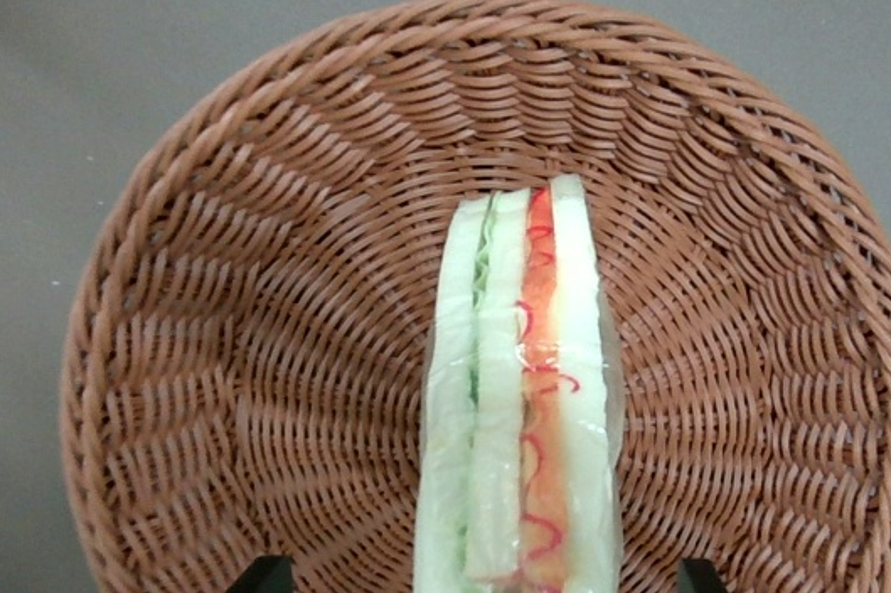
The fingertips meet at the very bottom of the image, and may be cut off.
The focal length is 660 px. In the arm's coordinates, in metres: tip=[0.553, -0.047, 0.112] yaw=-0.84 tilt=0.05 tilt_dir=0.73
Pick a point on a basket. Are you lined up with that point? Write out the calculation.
Basket: at (233, 369)
Spot straight below the gripper: (490, 568)
Gap right in the picture ≈ -0.108 m
Gap up in the picture ≈ 0.038 m
Picture right, in the arm's axes = (cos(yaw), sin(yaw)) = (cos(-0.84), sin(-0.84)) = (0.667, -0.745)
Picture up, in the arm's axes = (-sin(yaw), cos(yaw)) = (0.745, 0.667)
Move = gap right × picture right + gap up × picture up = -0.108 × (0.667, -0.745) + 0.038 × (0.745, 0.667) = (-0.044, 0.106) m
Goal = tip + move = (0.553, -0.047) + (-0.044, 0.106) = (0.509, 0.059) m
Distance to move = √((-0.044)² + 0.106²) = 0.115 m
Lined up (within 0.02 m)? 0.115 ≥ 0.02, so no
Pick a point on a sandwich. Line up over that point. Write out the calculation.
Sandwich: at (519, 435)
Spot straight below the gripper: (490, 568)
Gap right in the picture ≈ 0.008 m
Gap up in the picture ≈ 0.033 m
Picture right, in the arm's axes = (cos(yaw), sin(yaw)) = (cos(-0.84), sin(-0.84)) = (0.667, -0.745)
Picture up, in the arm's axes = (-sin(yaw), cos(yaw)) = (0.745, 0.667)
Move = gap right × picture right + gap up × picture up = 0.008 × (0.667, -0.745) + 0.033 × (0.745, 0.667) = (0.030, 0.016) m
Goal = tip + move = (0.553, -0.047) + (0.030, 0.016) = (0.583, -0.031) m
Distance to move = √(0.030² + 0.016²) = 0.034 m
Lined up before moving (within 0.02 m)? 0.034 ≥ 0.02, so no
